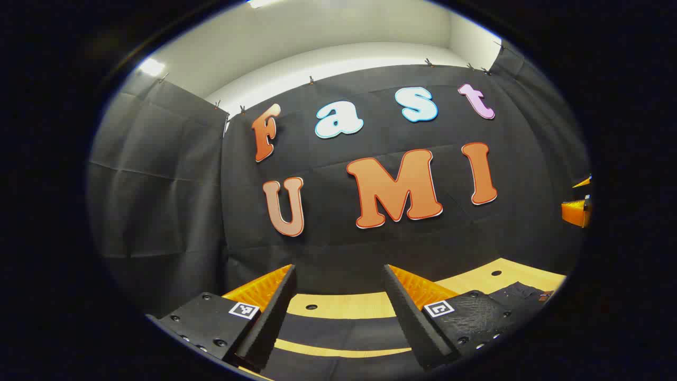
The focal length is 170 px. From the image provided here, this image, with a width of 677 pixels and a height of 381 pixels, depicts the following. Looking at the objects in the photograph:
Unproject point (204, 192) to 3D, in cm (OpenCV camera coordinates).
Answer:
(-81.0, -0.8, 79.5)

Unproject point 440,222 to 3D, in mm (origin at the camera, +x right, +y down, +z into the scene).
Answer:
(422, 133, 598)

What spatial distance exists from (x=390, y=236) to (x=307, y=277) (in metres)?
0.484

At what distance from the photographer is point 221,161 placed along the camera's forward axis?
37.78 inches

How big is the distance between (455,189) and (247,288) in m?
0.755

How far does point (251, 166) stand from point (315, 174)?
0.447 m

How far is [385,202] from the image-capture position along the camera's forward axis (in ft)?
2.228

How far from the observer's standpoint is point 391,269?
0.424ft

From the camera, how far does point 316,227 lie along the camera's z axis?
767 millimetres

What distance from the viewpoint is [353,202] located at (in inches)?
28.51

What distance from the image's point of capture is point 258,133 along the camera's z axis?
923mm

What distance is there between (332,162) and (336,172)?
5.7 cm

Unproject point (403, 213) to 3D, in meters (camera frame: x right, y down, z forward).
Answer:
(0.270, 0.091, 0.657)

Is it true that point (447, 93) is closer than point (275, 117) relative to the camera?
Yes

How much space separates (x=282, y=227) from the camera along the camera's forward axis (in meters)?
0.816

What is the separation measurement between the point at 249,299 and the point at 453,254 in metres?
0.780

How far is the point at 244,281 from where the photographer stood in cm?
83.5

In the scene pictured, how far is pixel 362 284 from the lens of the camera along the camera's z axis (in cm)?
68.5

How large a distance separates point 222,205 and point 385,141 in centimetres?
104.4
